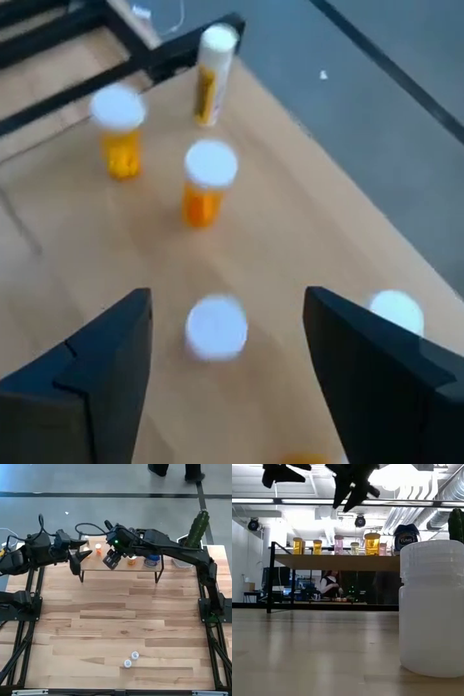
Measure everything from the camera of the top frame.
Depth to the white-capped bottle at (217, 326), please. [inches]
7.0 inches
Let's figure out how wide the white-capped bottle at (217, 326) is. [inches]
1.0 inches
